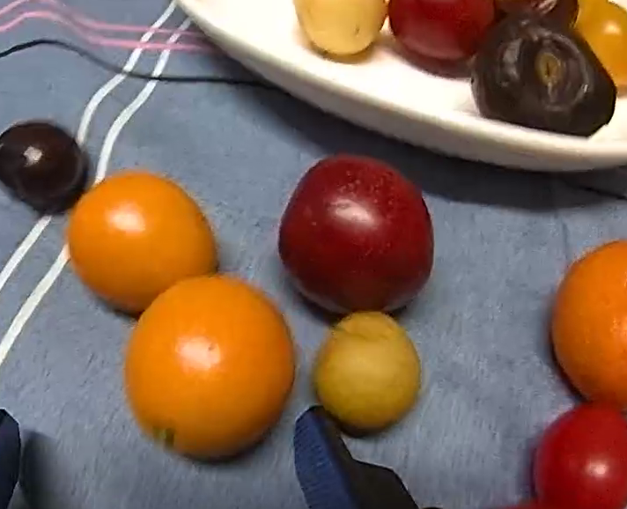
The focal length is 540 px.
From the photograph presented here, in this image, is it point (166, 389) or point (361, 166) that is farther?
point (361, 166)

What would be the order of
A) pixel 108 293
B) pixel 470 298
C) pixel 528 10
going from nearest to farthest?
pixel 108 293 < pixel 470 298 < pixel 528 10

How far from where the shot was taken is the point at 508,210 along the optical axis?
0.170 meters

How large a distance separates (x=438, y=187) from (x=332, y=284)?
0.219 ft

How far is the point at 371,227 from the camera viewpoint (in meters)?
0.121

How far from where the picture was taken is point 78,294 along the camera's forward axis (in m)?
0.141

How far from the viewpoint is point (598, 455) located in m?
0.104

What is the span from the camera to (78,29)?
213 millimetres

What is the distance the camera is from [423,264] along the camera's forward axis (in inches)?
4.98

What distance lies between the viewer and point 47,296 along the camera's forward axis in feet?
0.458

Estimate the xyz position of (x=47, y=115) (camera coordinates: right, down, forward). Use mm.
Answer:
(-96, -54, 180)

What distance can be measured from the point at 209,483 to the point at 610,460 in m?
0.093

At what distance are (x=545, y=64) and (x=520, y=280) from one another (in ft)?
0.217

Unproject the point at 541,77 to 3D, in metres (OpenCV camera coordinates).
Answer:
(0.073, -0.053, 0.152)

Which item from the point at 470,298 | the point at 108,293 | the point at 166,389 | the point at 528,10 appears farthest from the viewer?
the point at 528,10

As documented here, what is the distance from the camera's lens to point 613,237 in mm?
167

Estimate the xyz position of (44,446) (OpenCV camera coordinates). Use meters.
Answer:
(-0.064, 0.047, 0.114)

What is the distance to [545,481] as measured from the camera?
0.362 feet

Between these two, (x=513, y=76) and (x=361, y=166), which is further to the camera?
(x=513, y=76)

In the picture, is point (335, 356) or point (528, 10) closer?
point (335, 356)

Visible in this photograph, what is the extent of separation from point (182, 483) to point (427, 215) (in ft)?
0.284

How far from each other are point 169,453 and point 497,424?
0.272ft

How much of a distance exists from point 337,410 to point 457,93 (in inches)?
5.29
